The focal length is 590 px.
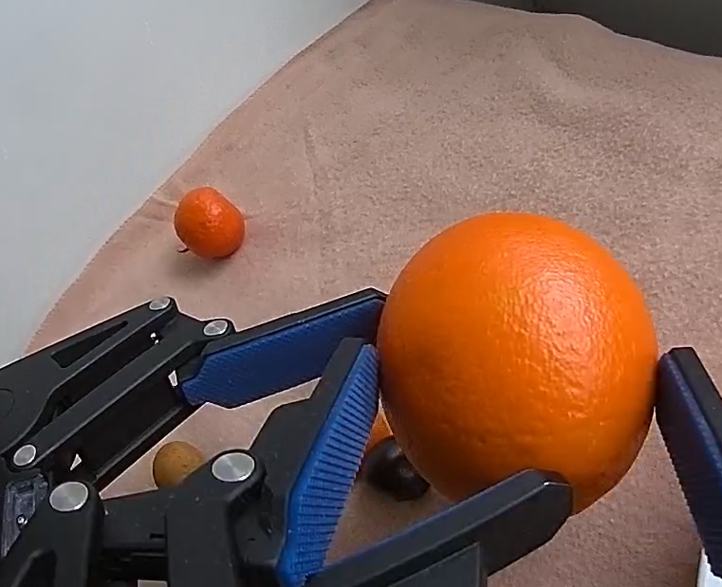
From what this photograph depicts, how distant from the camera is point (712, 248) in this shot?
190 millimetres

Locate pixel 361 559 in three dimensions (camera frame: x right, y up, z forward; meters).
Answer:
(-0.002, -0.041, 0.085)

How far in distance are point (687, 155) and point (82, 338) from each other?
0.773 ft

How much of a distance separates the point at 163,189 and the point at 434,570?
13.66 inches

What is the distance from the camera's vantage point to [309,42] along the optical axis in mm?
396

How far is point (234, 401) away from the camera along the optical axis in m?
0.15

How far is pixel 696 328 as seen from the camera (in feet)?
0.59

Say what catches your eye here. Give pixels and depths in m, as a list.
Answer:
- large orange [516,351]: 0.102 m
- small mandarin [208,222]: 0.306 m

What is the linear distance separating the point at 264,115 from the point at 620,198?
249 millimetres

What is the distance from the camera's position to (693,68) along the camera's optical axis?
23.4 cm

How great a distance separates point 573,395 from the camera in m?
0.10

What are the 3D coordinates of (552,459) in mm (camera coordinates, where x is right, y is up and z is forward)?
(33, -31, 99)

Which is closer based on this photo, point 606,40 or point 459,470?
point 459,470

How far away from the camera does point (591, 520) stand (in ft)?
0.55

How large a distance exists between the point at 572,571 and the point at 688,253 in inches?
4.89

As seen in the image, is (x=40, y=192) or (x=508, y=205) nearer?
(x=508, y=205)

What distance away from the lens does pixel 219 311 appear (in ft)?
0.99
